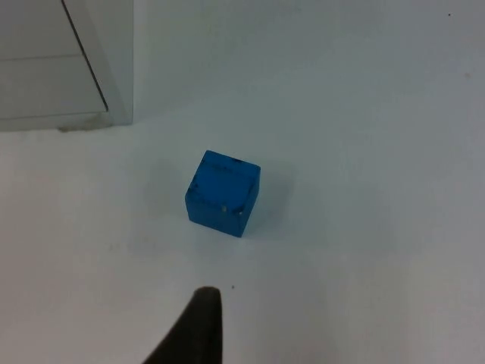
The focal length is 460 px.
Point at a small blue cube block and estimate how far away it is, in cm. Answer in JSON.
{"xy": [221, 195], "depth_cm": 37.5}
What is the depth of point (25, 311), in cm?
38.1
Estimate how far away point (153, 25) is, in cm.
53.9
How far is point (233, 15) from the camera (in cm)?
54.8
